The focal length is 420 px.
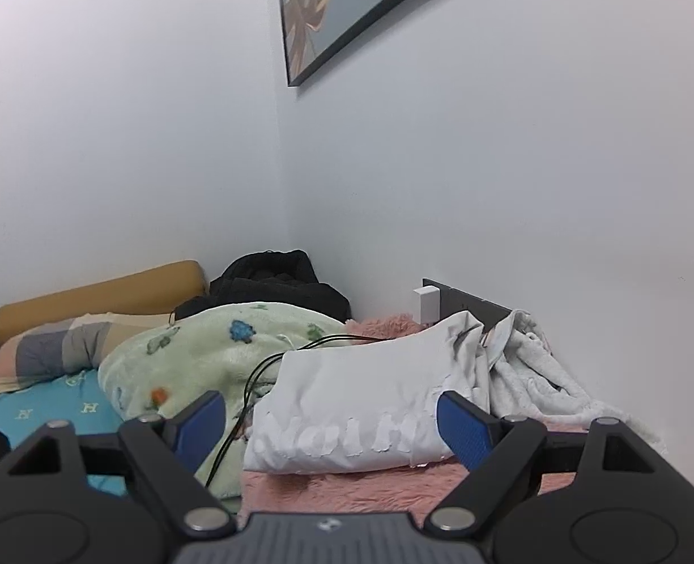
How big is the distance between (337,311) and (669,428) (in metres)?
0.81

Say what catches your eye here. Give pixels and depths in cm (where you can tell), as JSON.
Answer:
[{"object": "white shirt", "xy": [353, 399]}, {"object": "white towel", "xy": [540, 372], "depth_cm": 42.7}]

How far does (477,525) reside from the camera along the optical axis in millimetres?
54

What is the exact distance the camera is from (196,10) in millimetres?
1281

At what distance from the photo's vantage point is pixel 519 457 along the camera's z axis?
74mm

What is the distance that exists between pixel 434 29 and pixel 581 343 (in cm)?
50.0

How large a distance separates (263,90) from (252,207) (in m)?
0.45

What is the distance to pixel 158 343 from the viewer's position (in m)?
0.70

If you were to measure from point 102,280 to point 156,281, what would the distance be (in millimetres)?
231

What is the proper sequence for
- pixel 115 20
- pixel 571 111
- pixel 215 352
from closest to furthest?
pixel 571 111
pixel 215 352
pixel 115 20

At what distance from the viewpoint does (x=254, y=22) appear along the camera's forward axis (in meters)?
1.37

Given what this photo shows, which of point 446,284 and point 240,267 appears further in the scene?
point 240,267

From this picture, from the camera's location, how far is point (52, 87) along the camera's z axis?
114.6cm

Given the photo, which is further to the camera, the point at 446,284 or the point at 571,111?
the point at 446,284

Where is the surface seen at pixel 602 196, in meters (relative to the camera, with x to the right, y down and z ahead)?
(0.271, -0.092, 0.380)

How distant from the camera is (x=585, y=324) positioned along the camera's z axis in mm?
429

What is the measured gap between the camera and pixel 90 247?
131.7 centimetres

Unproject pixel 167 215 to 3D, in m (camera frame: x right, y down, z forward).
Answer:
(-0.642, -0.244, 1.407)
